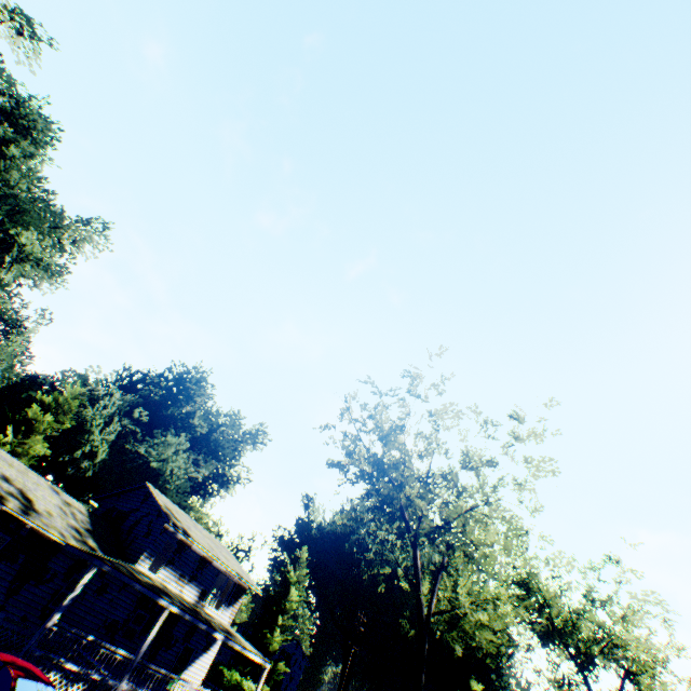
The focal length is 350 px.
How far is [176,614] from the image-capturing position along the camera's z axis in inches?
932

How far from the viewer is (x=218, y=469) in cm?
4450

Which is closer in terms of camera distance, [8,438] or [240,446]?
[8,438]

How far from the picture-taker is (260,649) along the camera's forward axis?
146ft

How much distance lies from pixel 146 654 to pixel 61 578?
805 centimetres

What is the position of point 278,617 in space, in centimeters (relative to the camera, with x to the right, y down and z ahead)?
(-928, 3736, 4753)

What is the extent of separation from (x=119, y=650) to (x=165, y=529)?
7.63m

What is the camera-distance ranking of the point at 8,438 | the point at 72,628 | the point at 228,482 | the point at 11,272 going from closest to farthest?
the point at 72,628
the point at 8,438
the point at 11,272
the point at 228,482

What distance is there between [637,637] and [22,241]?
71.1m

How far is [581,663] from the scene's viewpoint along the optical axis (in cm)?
3472

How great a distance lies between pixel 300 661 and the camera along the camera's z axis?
63562 mm

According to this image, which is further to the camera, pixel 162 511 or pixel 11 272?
pixel 11 272

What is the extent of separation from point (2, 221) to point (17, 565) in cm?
3519

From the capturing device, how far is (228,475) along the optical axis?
44.7m

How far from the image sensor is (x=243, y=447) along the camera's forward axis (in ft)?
161

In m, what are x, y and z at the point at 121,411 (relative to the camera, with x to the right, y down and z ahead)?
(-26.95, 7.99, 41.56)

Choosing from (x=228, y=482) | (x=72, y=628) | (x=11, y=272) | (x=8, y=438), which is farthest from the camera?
(x=228, y=482)

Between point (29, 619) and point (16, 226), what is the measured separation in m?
37.2

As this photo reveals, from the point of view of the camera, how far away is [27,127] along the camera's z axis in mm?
35469

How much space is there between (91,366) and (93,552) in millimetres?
42303

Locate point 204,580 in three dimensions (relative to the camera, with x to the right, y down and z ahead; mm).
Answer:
(-10450, 17417, 25625)

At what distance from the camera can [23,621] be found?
57.2ft

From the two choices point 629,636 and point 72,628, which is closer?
point 72,628
